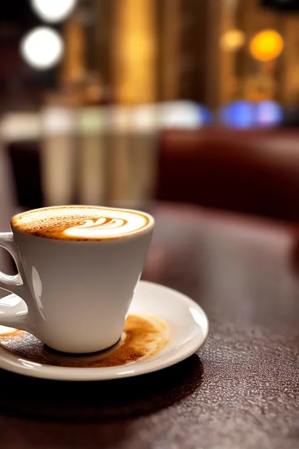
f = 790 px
Query: What's the physical length of the cup rim at 89,241?
(1) 8 cm
(2) 4 cm
Result: 1
Query: Compute the depth of the cup rim at 89,241 in camera coordinates.
(1) 22 cm
(2) 46 cm
Result: 2
